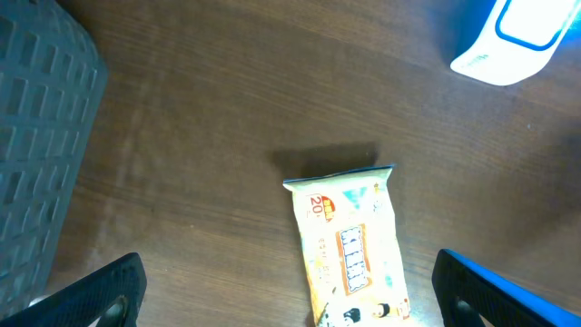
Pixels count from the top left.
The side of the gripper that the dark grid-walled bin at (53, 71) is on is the left.
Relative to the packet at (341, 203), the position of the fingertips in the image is lower.
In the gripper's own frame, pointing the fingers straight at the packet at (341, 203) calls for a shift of 6.0 cm right and 12.2 cm down.
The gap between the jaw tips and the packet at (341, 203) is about 25.9 cm.
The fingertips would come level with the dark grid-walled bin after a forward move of 17.9 cm.
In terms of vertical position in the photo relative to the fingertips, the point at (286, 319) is further down.
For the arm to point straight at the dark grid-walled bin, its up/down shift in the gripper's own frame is 3.5 cm up.
